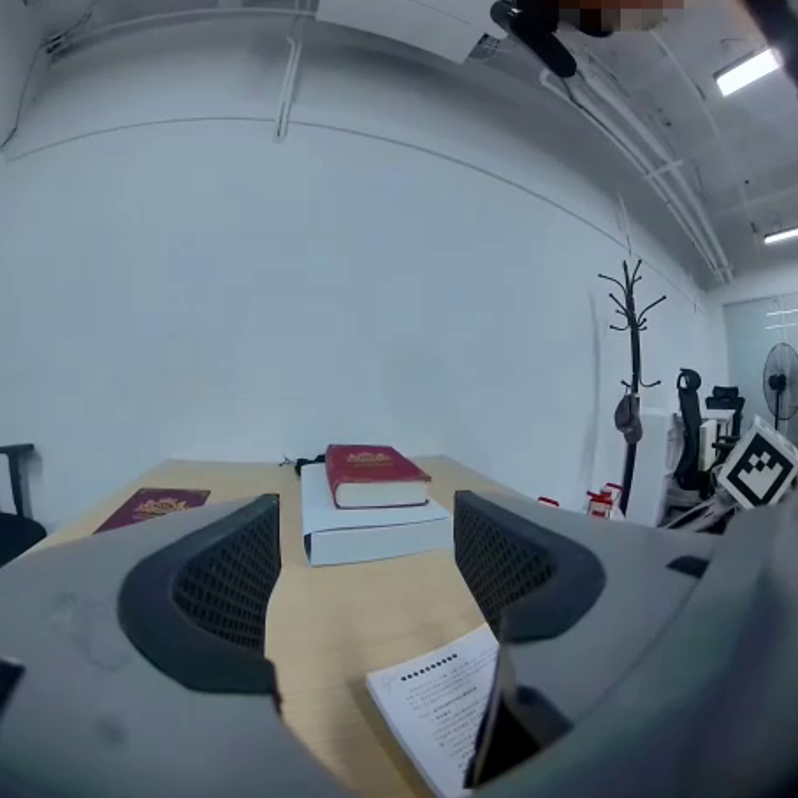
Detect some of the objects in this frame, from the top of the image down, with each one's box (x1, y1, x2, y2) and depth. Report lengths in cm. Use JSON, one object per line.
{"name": "red hardcover book", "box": [325, 445, 431, 510], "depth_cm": 44.9}
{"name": "white box", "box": [301, 464, 453, 566], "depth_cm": 34.2}
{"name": "dark red booklet", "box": [95, 487, 209, 533], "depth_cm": 35.8}

